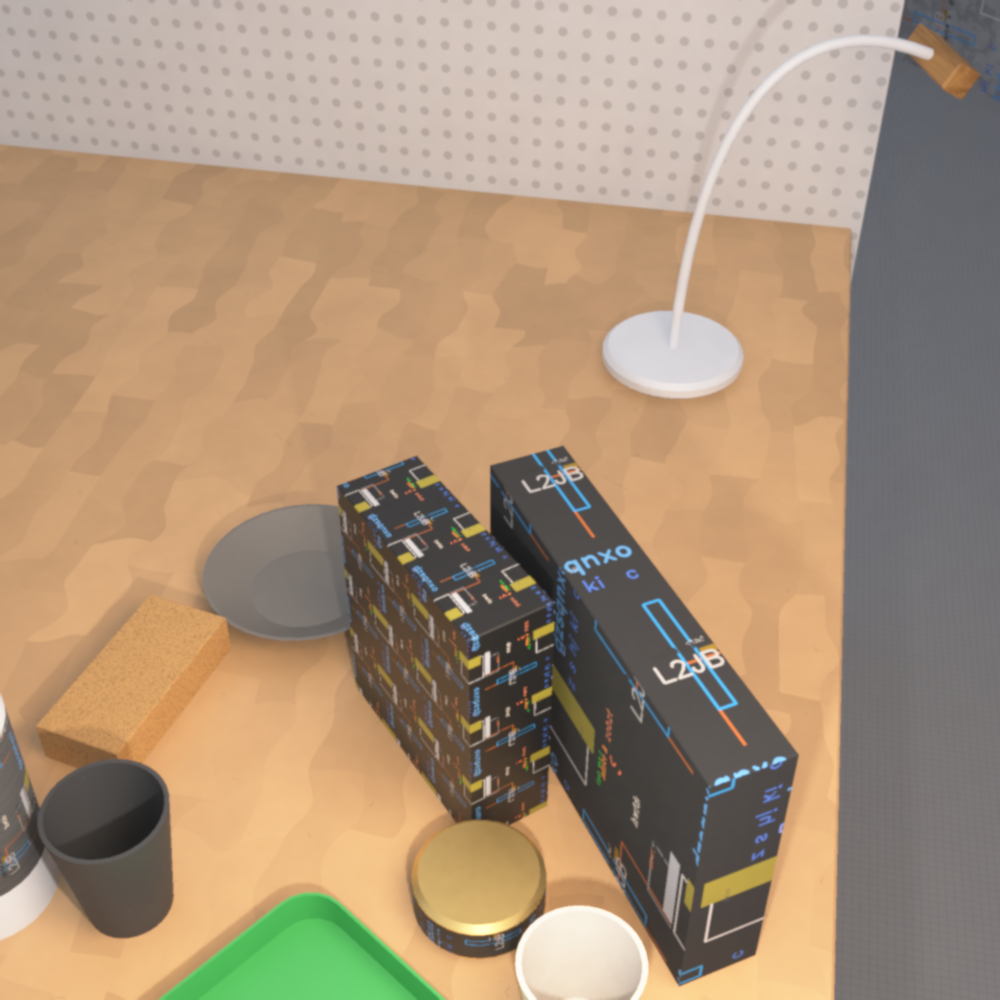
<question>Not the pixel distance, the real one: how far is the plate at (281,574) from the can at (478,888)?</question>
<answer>Roughly 36 cm.</answer>
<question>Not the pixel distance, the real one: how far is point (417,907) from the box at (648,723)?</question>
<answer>Roughly 20 cm.</answer>
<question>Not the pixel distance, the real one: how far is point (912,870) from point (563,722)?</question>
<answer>Roughly 93 cm.</answer>
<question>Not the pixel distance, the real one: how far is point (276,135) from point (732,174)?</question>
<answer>Roughly 53 cm.</answer>
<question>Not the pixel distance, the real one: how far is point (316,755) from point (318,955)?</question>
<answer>Roughly 16 cm.</answer>
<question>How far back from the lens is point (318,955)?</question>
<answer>Roughly 86 cm.</answer>
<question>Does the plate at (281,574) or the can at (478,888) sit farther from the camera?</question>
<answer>The plate.</answer>
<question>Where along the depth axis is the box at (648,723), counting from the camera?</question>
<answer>Roughly 78 cm.</answer>
